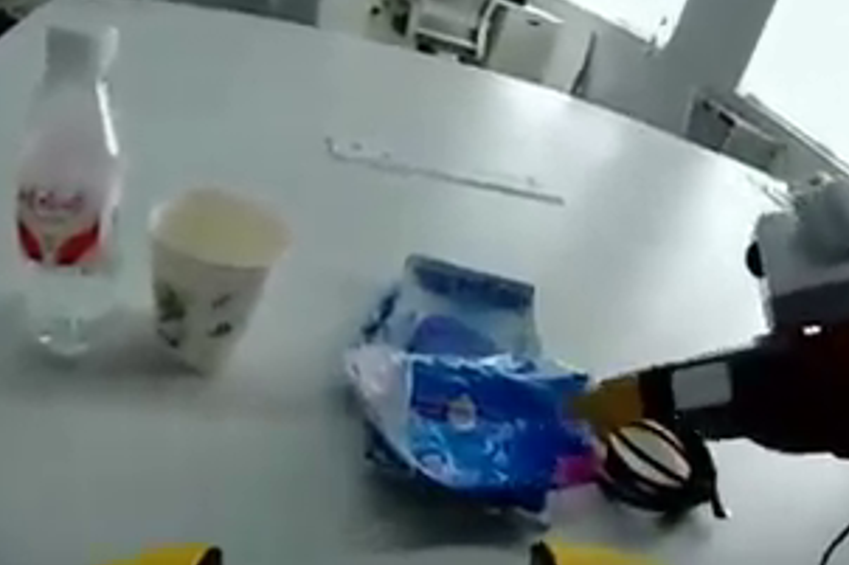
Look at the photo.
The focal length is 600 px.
If you rotated the image a half turn, which side of the white paper cup at (220, 240) would the bottle at (68, 170) be on, left or right?
Answer: right
If the image were flipped horizontally, which would be further left, the bottle at (68, 170) or the white paper cup at (220, 240)?
Answer: the white paper cup
